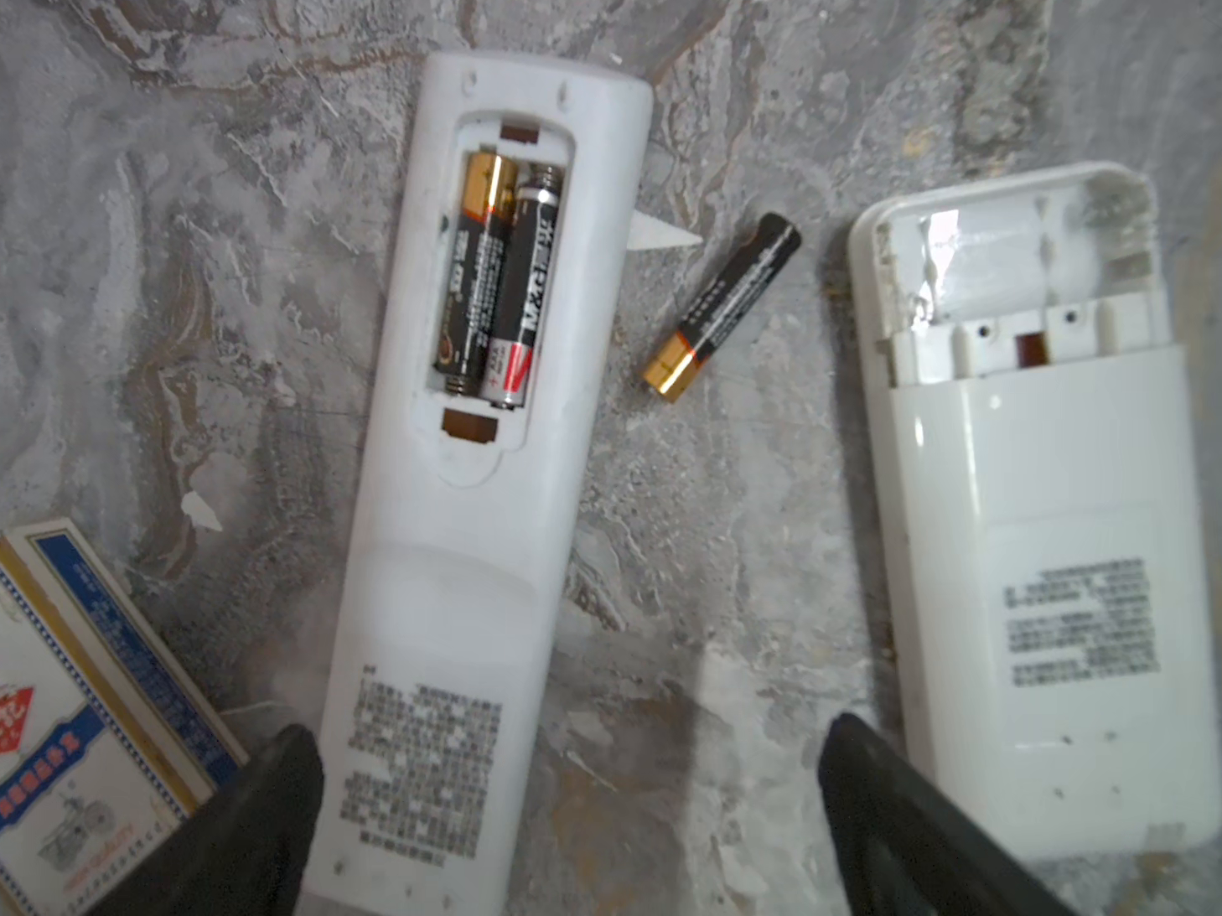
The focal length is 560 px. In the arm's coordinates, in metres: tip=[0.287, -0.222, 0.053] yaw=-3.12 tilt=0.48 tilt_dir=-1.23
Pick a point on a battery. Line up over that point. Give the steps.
Battery: at (521, 292)
Spot straight below the gripper: (591, 652)
Gap right in the picture ≈ -0.011 m
Gap up in the picture ≈ 0.076 m
Picture right, in the arm's axes = (cos(yaw), sin(yaw)) = (cos(-3.12), sin(-3.12)) = (-1.000, -0.022)
Picture up, in the arm's axes = (-sin(yaw), cos(yaw)) = (0.022, -1.000)
Move = gap right × picture right + gap up × picture up = -0.011 × (-1.000, -0.022) + 0.076 × (0.022, -1.000) = (0.013, -0.076) m
Target = tip + move = (0.287, -0.222) + (0.013, -0.076) = (0.300, -0.298) m
Length of the move = √(0.013² + (-0.076)²) = 0.077 m
Lined up already (within 0.02 m)? 0.077 ≥ 0.02, so no
